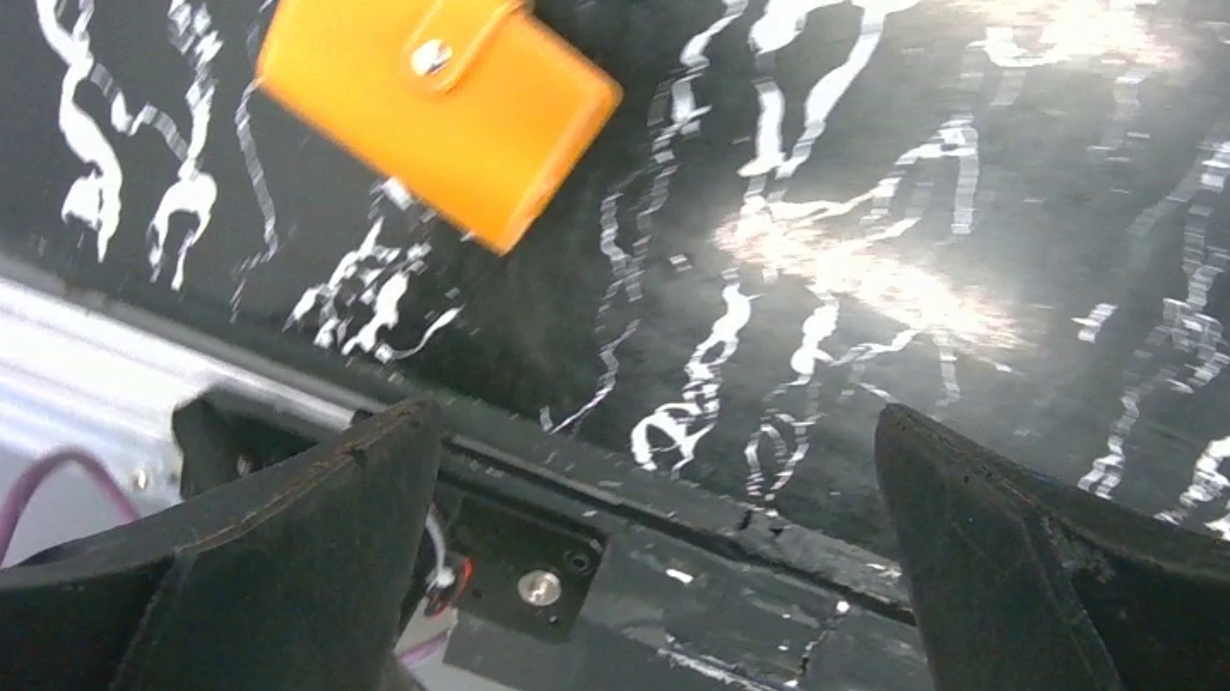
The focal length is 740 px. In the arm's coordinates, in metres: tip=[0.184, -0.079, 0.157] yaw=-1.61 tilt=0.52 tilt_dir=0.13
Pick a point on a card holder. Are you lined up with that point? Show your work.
Card holder: at (413, 60)
Spot straight below the gripper: (692, 247)
Gap right in the image: about -0.091 m
Gap up in the image: about 0.067 m
Image right, in the arm's axes = (cos(yaw), sin(yaw)) = (cos(-1.61), sin(-1.61)) = (-0.039, -0.999)
Image up, in the arm's axes = (-sin(yaw), cos(yaw)) = (0.999, -0.039)
Move = gap right * image right + gap up * image up = -0.091 * (-0.039, -0.999) + 0.067 * (0.999, -0.039) = (0.070, 0.088) m
Goal = tip + move = (0.184, -0.079) + (0.070, 0.088) = (0.254, 0.009) m
Distance to move = sqrt(0.070^2 + 0.088^2) = 0.112 m
Lined up (within 0.02 m)? 0.112 >= 0.02, so no
